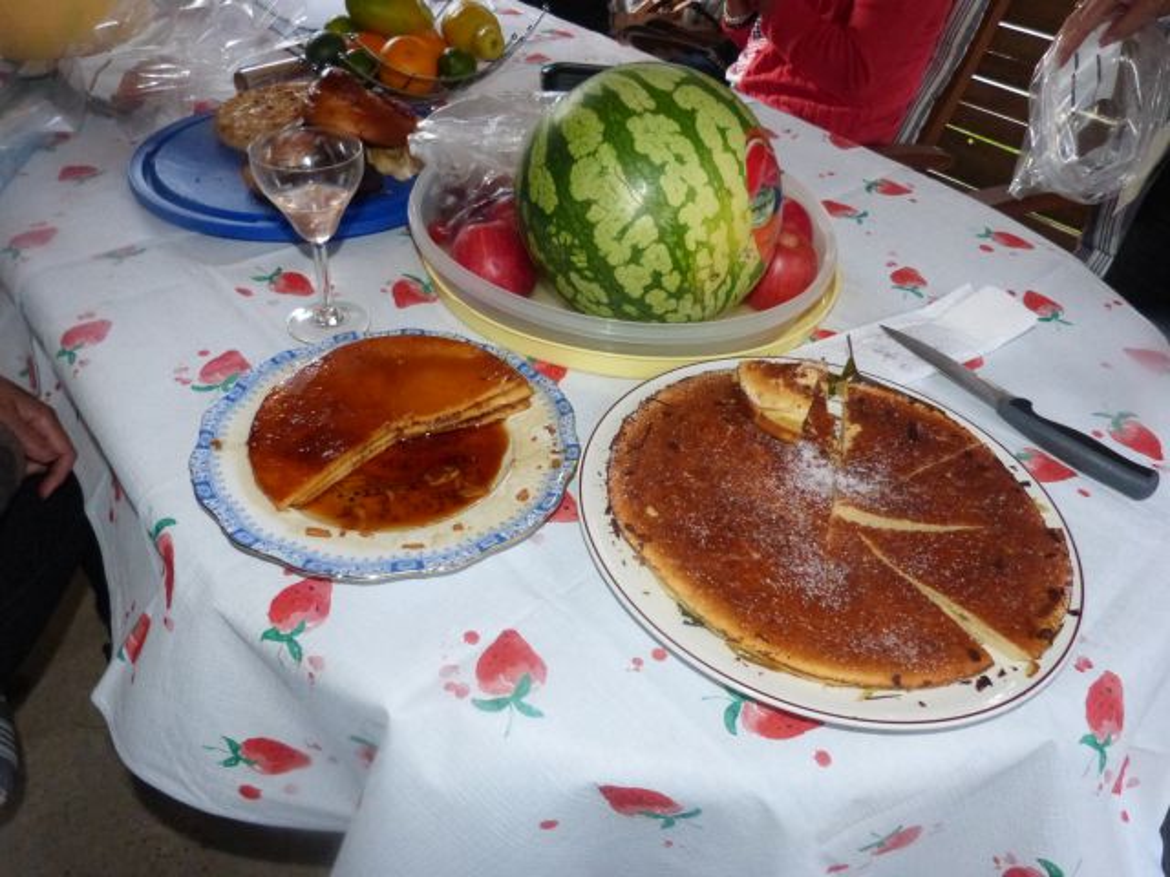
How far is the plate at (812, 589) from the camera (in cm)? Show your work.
Opposite edges: (580, 513), (1083, 587)
Physical size ~ 31.6 cm
Size in pixels = sqrt((1083 - 580)**2 + (587 - 513)**2) = 508 px
Focal length ~ 840 px
Distance from the camera = focal length * physical size / size in pixels = 840 * 31.6 / 508 = 52.3 cm
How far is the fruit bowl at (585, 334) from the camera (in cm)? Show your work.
Opposite edges: (426, 273), (839, 278)
Physical size ~ 37.1 cm
Size in pixels = sqrt((839 - 426)**2 + (278 - 273)**2) = 413 px
Distance from the camera = focal length * physical size / size in pixels = 840 * 37.1 / 413 = 75.5 cm
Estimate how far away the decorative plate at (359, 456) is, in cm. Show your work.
Opposite edges: (193, 490), (575, 426)
Physical size ~ 25.1 cm
Size in pixels = sqrt((575 - 193)**2 + (490 - 426)**2) = 387 px
Distance from the camera = focal length * physical size / size in pixels = 840 * 25.1 / 387 = 54.5 cm
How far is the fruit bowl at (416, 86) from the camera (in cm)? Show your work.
Opposite edges: (300, 58), (535, 33)
Physical size ~ 28.6 cm
Size in pixels = sqrt((535 - 300)**2 + (58 - 33)**2) = 236 px
Distance from the camera = focal length * physical size / size in pixels = 840 * 28.6 / 236 = 101.8 cm
